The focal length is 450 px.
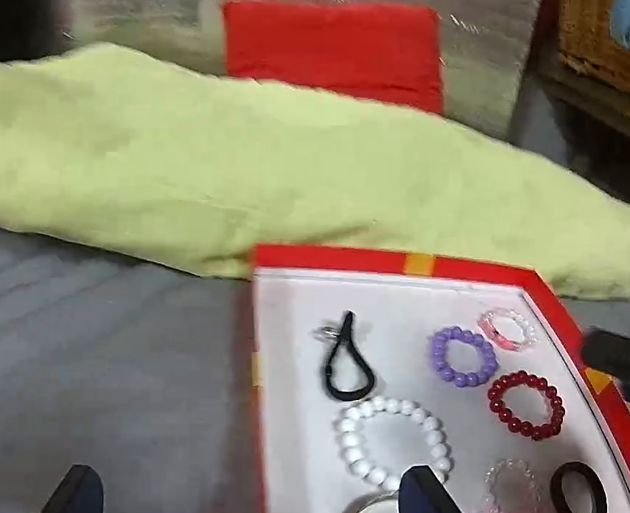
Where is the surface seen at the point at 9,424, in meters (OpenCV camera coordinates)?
(-0.178, 0.091, 0.206)

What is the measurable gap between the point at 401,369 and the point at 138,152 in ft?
0.815

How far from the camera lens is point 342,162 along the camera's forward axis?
0.383 metres

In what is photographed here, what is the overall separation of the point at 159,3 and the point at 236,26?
6.58 inches

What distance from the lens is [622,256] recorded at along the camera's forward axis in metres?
0.426

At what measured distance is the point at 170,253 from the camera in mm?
337

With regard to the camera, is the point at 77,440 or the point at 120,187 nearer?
the point at 77,440

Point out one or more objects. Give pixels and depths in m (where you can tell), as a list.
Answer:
- purple bead bracelet (463, 356)
- white floor (444, 298): 0.369 m
- small ring (344, 362)
- yellow-green cushion (211, 170): 0.334 m
- red cloth (333, 45): 0.774 m

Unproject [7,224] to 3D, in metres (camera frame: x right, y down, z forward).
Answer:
(-0.234, -0.036, 0.294)

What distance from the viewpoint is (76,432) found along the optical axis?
0.214m

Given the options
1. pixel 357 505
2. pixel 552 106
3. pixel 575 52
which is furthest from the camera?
pixel 552 106

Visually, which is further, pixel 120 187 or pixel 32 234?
pixel 32 234

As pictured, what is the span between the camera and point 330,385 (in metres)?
0.270

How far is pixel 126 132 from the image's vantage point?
1.128ft

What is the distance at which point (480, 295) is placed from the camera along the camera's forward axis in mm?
385

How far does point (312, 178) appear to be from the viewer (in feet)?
1.197

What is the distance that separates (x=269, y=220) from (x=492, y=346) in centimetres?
19.8

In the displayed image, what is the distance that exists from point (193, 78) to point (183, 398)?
0.455 m
